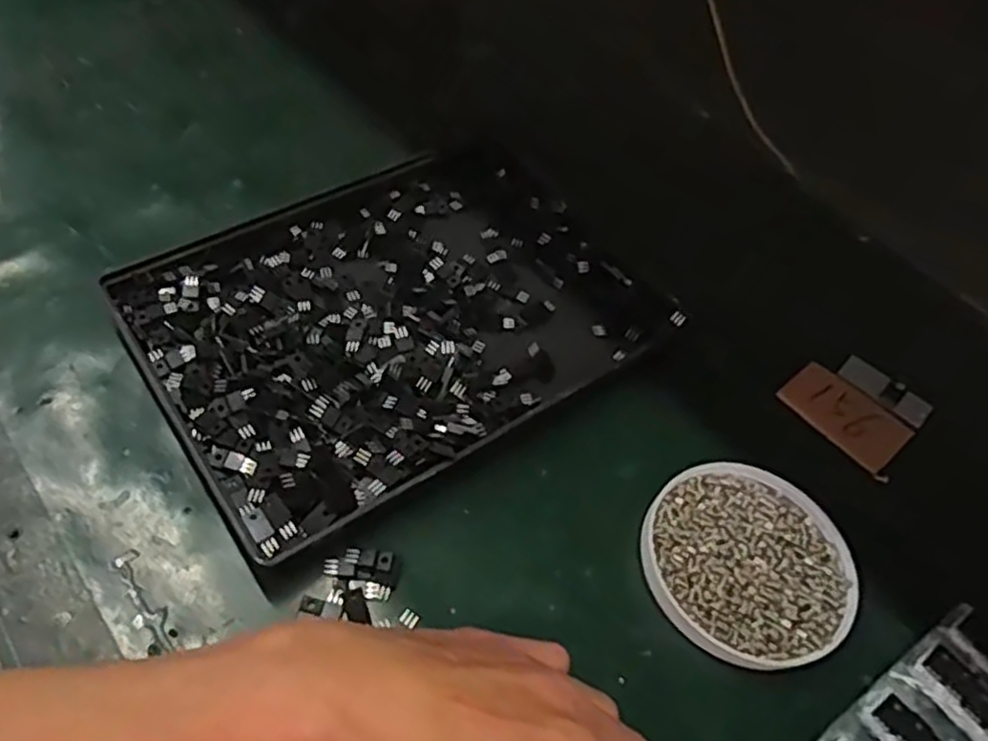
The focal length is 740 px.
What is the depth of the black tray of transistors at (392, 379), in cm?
42.5
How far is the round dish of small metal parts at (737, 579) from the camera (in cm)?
36.2
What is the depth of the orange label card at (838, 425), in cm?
42.8
